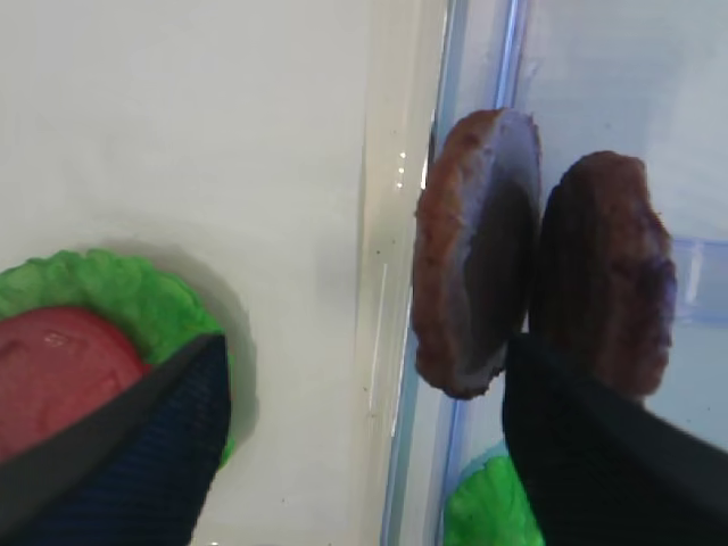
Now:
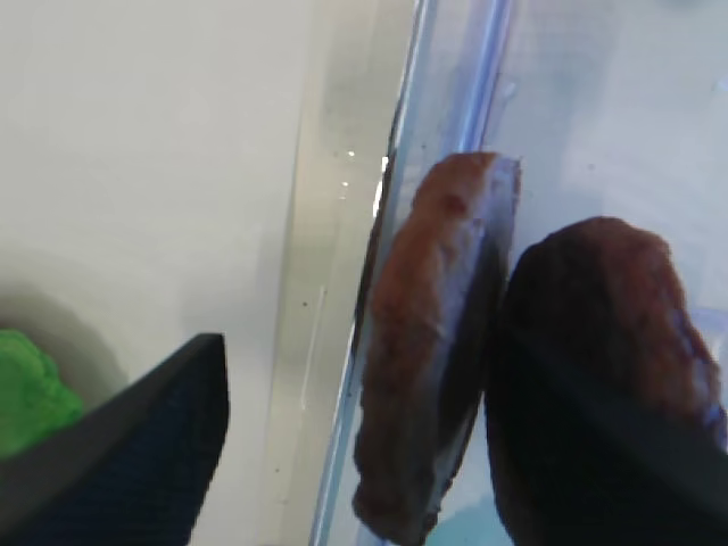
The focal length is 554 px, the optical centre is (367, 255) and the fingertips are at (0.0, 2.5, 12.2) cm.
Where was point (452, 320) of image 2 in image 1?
[470, 216]
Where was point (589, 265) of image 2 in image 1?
[583, 184]
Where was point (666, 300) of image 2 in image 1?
[632, 195]
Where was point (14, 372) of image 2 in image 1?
[171, 303]
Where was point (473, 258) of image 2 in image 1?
[487, 177]
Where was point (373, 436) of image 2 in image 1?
[421, 300]
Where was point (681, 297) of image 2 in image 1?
[646, 193]
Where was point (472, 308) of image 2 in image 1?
[493, 219]
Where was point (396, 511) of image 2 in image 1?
[443, 358]
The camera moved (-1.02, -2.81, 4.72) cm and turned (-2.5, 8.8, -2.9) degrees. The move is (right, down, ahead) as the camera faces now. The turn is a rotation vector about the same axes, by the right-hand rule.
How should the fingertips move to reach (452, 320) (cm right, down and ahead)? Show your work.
Match in image 1: (470, 216)
Lens distortion: small
Without the rotation = (470, 216) rotated by (2.5, -8.8, 2.9) degrees = (386, 196)
Disparity in y = 196 − 320 = -124 px
Pixels from centre = 196 − 255 = -59 px
Depth = (focal length × move down − pixels from centre × move ahead) / disparity = (554 × (-2.81) − (-59) × 4.72) / (-124) = (-1556.74 − (-278.48)) / (-124) = -1278.26 / (-124) = 10.3 cm
Right of the camera = (x − centre x) × depth / focal length = (452 − 367) × 10.3 / 554 = 1.6 cm
Down from the camera = (y − centre y) × depth / focal length = (320 − 255) × 10.3 / 554 = 1.2 cm
Offset = (right, down, depth) − fingertips = (1.6, 1.2, 10.3) − (0.0, 2.5, 12.2) = (1.6, -1.3, -1.9) cm
Would closing now pinch that exact spot? no
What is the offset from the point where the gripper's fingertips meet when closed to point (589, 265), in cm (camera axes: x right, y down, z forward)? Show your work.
Match in image 1: (583, 184)
Lens distortion: small
Without the rotation = (583, 184) rotated by (2.5, -8.8, 2.9) degrees = (495, 172)
Disparity in x = 495 − 589 = -94 px
Pixels from centre = 495 − 367 = 128 px
Depth = (focal length × move right − pixels from centre × move ahead) / disparity = (554 × (-1.02) − 128 × 4.72) / (-94) = (-565.08 − 604.16) / (-94) = -1169.24 / (-94) = 12.4 cm
Right of the camera = (x − centre x) × depth / focal length = (589 − 367) × 12.4 / 554 = 5.0 cm
Down from the camera = (y − centre y) × depth / focal length = (265 − 255) × 12.4 / 554 = 0.2 cm
Offset = (right, down, depth) − fingertips = (5.0, 0.2, 12.4) − (0.0, 2.5, 12.2) = (5.0, -2.3, 0.2) cm
Would closing now pinch that exact spot? no
